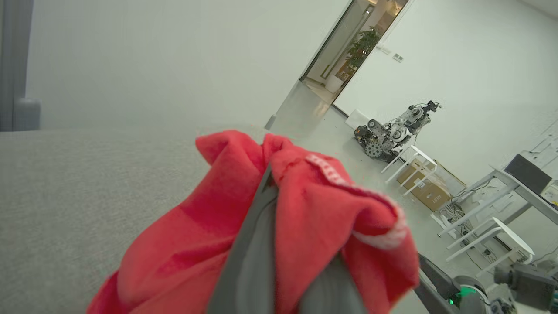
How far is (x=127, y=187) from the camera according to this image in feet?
0.868

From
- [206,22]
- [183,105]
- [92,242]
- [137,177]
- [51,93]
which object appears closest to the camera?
[92,242]

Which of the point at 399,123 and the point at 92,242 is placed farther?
the point at 399,123

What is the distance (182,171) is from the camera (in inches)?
13.68

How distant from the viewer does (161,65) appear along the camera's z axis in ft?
1.903

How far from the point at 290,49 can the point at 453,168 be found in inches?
130.38

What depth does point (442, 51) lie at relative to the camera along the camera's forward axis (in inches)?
109.01

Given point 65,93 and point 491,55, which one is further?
point 491,55

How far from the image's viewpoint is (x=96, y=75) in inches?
19.07

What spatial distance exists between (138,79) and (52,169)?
40.9cm

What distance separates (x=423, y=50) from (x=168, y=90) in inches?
135.09

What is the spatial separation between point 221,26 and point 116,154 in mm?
504

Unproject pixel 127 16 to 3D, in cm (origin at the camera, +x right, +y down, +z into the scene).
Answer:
(-33.5, -29.5, 45.2)

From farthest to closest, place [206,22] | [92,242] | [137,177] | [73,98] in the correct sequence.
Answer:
1. [206,22]
2. [73,98]
3. [137,177]
4. [92,242]

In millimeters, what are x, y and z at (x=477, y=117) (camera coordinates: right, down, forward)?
(2653, -425, 2730)

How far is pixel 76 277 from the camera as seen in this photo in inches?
6.68

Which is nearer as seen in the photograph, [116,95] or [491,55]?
[116,95]

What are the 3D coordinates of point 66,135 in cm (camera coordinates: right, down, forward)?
(-29.8, -2.0, 28.5)

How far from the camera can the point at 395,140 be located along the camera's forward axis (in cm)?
278.2

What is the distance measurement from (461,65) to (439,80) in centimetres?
30.1

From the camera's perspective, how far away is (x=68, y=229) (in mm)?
192

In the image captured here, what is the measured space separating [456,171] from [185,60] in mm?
3750

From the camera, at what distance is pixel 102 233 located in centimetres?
20.7
